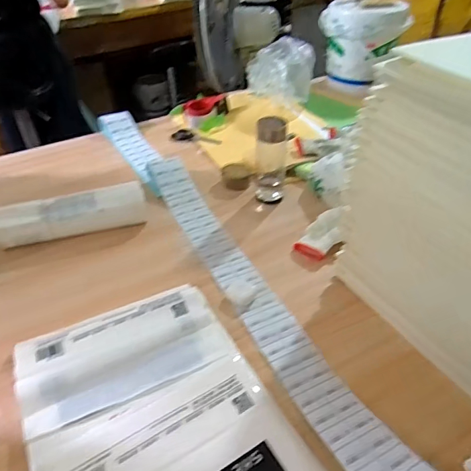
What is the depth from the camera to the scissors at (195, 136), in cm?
122.5
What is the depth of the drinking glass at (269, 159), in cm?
94.9
